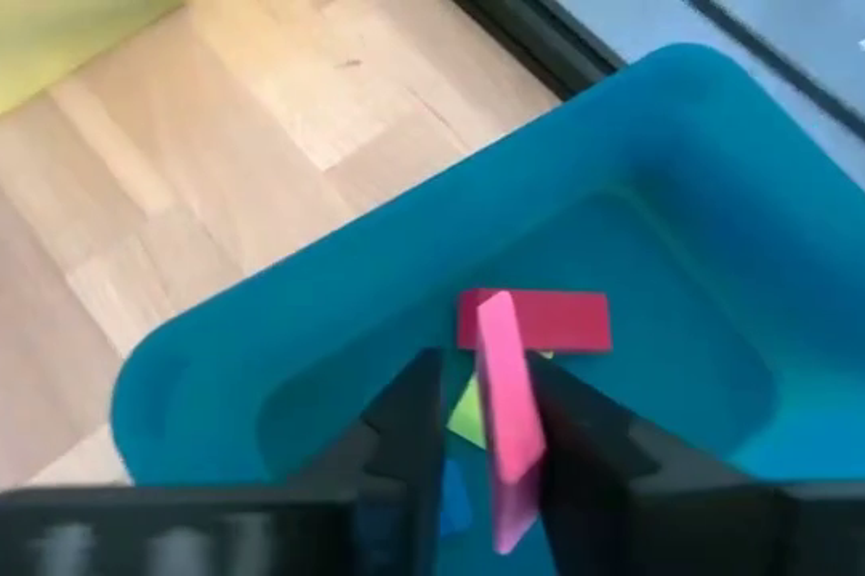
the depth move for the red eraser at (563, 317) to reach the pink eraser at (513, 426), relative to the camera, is closer
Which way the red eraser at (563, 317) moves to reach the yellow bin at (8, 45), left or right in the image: left.
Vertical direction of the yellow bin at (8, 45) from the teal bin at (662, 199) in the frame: up
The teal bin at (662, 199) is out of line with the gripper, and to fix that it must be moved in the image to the left.
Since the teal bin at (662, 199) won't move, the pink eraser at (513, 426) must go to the right in the image to meet it.
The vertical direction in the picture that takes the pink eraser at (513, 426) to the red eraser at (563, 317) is up.
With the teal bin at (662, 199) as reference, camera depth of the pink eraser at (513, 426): closer.
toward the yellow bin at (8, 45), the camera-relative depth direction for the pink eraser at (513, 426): farther
